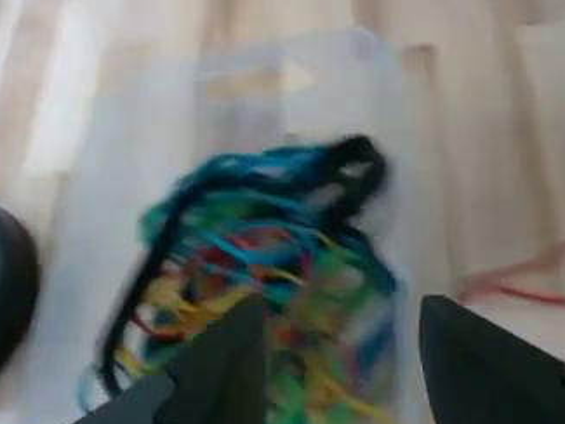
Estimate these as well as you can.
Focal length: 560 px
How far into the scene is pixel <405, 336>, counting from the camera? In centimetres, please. Pixel <405, 336> sits about 24.7 cm away.
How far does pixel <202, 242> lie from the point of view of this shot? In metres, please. It's 0.253 m away.
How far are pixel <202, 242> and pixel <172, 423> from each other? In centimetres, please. Somewhere around 19.5 cm.
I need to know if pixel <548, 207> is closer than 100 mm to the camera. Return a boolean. False
